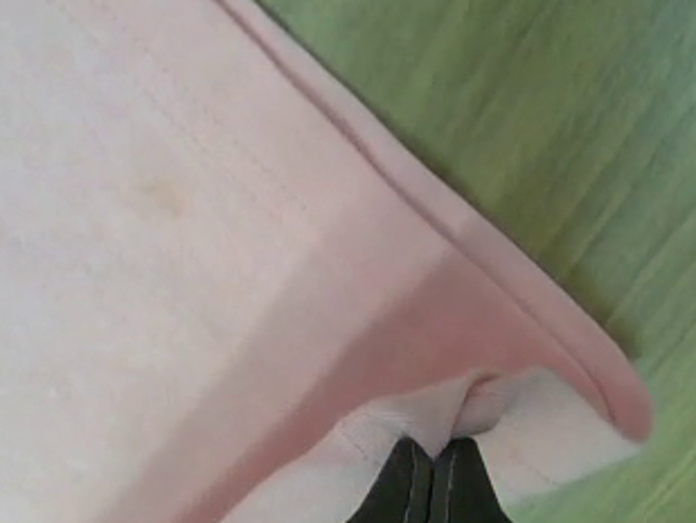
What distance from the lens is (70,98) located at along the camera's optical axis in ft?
0.640

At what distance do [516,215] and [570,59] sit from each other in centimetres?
3.3

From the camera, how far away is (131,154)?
197mm

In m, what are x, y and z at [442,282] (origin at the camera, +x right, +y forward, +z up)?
(0.021, 0.195, -0.005)

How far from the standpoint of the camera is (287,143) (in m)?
0.190

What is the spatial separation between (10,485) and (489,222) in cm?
14.0

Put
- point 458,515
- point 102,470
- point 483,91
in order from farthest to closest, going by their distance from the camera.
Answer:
point 102,470
point 483,91
point 458,515

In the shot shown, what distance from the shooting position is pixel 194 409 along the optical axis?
216 mm

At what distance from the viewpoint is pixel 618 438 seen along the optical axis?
198 mm

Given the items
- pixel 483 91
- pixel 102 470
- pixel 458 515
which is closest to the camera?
pixel 458 515

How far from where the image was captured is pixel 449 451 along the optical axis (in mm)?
135

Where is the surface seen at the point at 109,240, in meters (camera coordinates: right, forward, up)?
(-0.052, 0.205, 0.004)

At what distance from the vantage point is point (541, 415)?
197mm

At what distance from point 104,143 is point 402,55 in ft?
0.215

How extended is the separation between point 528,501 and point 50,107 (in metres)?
0.139

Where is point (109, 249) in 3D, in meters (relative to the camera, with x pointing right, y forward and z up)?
(-0.052, 0.206, 0.002)

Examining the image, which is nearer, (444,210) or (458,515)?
(458,515)

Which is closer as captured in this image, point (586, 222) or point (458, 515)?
point (458, 515)

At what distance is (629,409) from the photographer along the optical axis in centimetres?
19.7

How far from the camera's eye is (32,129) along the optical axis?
199 millimetres

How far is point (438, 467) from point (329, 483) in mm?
92

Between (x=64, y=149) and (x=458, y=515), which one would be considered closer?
(x=458, y=515)

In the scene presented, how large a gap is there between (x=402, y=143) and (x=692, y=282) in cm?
7.0
